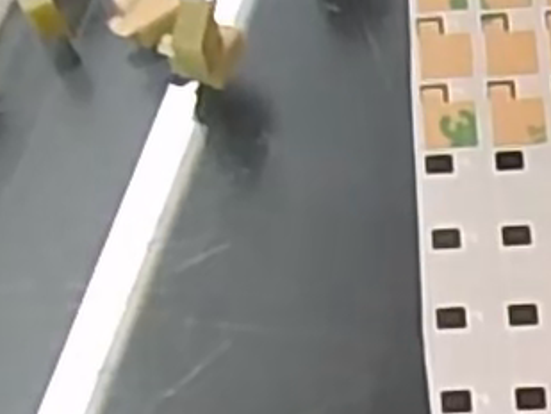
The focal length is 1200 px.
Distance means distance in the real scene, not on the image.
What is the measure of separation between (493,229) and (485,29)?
41mm

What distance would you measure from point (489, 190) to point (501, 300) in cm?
2.1

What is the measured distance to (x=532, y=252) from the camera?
0.655 feet

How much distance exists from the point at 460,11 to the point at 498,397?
0.075 meters

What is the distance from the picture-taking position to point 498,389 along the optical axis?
189 millimetres

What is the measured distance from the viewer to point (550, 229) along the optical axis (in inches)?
7.92

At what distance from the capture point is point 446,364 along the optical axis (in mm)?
192

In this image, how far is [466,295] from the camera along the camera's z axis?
0.198 meters

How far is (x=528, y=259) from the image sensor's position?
0.199m

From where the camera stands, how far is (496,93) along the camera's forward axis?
0.215 m

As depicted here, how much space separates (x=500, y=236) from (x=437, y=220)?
11 millimetres

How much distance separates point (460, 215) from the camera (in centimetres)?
20.5

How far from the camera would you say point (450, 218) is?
0.672ft

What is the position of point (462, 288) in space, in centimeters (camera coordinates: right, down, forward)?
(3.1, 1.3, 19.8)

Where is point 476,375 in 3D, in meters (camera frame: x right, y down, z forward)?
(0.032, 0.027, 0.191)

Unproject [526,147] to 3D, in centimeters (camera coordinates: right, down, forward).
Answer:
(4.4, -1.1, 20.9)

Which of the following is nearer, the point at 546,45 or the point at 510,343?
the point at 510,343

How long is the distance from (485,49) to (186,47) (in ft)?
0.177

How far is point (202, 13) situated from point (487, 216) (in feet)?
0.197

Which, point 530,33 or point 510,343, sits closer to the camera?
point 510,343
